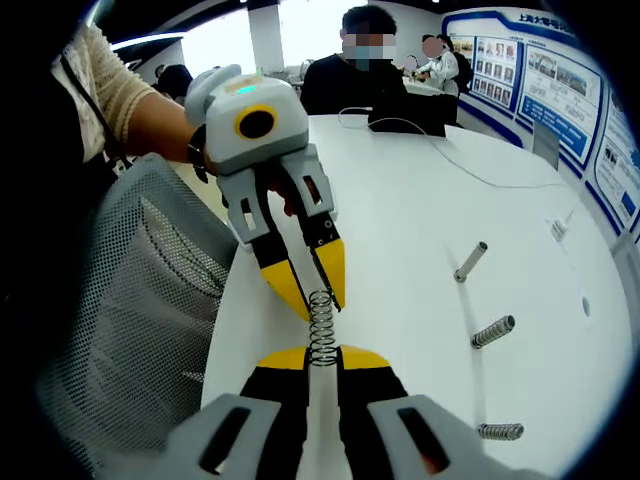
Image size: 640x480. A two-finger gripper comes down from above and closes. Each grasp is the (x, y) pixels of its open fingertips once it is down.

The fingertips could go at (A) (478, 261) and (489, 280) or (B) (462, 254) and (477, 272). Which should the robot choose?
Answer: B

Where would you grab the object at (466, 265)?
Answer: [[464, 254], [476, 273]]

